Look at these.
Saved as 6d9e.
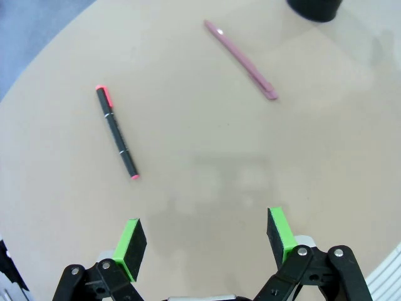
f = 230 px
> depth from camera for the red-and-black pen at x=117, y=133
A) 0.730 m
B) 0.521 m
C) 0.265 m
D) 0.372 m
C
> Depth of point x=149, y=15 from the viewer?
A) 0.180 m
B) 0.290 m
B
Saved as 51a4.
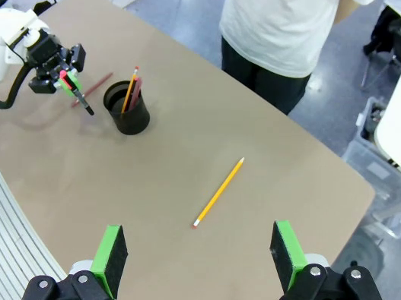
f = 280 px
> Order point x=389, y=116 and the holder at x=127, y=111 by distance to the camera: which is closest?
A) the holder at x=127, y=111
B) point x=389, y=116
A
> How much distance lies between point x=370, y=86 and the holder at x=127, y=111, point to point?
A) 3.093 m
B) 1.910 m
B
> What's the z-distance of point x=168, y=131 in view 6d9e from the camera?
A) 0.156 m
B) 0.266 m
B
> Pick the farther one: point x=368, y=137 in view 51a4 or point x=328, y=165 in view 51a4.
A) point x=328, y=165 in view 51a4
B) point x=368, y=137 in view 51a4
B
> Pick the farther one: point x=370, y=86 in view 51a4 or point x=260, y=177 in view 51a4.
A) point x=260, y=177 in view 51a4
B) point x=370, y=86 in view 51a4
B
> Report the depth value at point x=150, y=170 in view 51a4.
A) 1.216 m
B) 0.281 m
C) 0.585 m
C
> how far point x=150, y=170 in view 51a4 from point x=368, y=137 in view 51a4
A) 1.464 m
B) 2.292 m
A
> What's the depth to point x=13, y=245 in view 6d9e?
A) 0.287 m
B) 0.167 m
A
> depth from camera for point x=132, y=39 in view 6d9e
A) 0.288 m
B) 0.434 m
A
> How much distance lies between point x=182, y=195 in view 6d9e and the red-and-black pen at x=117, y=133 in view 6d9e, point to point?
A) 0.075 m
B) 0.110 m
B
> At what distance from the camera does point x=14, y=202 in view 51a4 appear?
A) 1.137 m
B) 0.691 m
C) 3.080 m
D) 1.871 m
B
